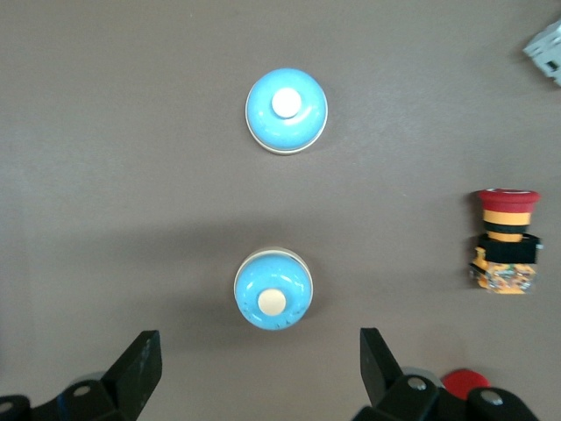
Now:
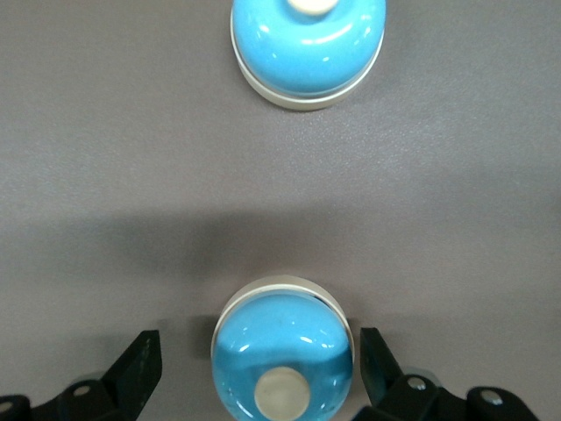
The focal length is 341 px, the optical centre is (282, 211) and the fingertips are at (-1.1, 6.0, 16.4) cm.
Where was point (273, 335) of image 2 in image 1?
[267, 275]
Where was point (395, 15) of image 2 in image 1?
[334, 102]
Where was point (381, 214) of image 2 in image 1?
[330, 213]
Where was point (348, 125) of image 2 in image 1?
[310, 163]
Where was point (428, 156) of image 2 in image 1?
[355, 180]
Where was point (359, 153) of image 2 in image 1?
[316, 178]
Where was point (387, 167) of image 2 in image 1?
[332, 186]
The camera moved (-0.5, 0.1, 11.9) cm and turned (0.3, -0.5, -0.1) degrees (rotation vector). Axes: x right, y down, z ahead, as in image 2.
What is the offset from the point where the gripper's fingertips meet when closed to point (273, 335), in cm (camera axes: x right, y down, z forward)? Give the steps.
Same point in image 1: (267, 275)
Lens distortion: small
Corrected for the turn = (267, 275) rotated by (-0.3, 0.5, 0.1) degrees = (270, 277)
Shift in y = 277 - 335 = -58 px
Pixels from centre = 277 - 211 = 66 px
Depth = (focal length · move down - pixels from centre · move ahead) / shift = (341 · 0.1 - 66 · 11.9) / (-58) = (34.1 - 785.4) / (-58) = -751.3 / (-58) = 13.0 cm
Right of the camera = (x - centre x) · depth / focal length = (273 - 282) · 13.0 / 341 = -0.3 cm
Down from the camera = (y - centre y) · depth / focal length = (335 - 211) · 13.0 / 341 = 4.7 cm
Offset = (right, down, depth) - fingertips = (-0.3, 4.7, 13.0) - (-1.1, 6.0, 16.4) = (0.8, -1.3, -3.4) cm
Is that point where the fingertips would close? maybe
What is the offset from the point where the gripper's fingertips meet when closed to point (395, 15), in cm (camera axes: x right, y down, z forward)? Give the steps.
Same point in image 1: (334, 102)
Lens distortion: small
Corrected for the turn = (334, 102) rotated by (-0.3, 0.5, 0.1) degrees = (337, 104)
Shift in y = 104 - 15 = 89 px
Pixels from centre = 104 - 211 = -107 px
Depth = (focal length · move down - pixels from centre · move ahead) / shift = (341 · 0.1 - (-107) · 11.9) / 89 = (34.1 - (-1273.3)) / 89 = 1307.4 / 89 = 14.7 cm
Right of the camera = (x - centre x) · depth / focal length = (395 - 282) · 14.7 / 341 = 4.9 cm
Down from the camera = (y - centre y) · depth / focal length = (15 - 211) · 14.7 / 341 = -8.4 cm
Offset = (right, down, depth) - fingertips = (4.9, -8.4, 14.7) - (-1.1, 6.0, 16.4) = (6.0, -14.4, -1.7) cm
Is that point where the fingertips would close? no
